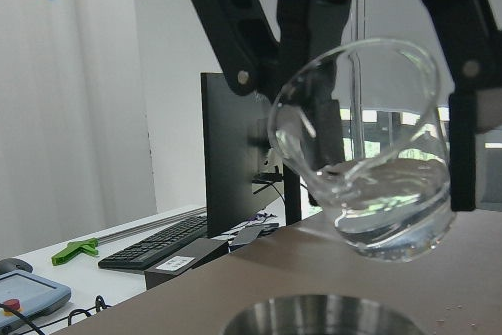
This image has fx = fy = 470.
If the left and right halves of the photo were swapped, would the cup end up in the left half? Answer: yes
To look directly at the cup, should a person facing the camera head-on turn right or left? Answer: left
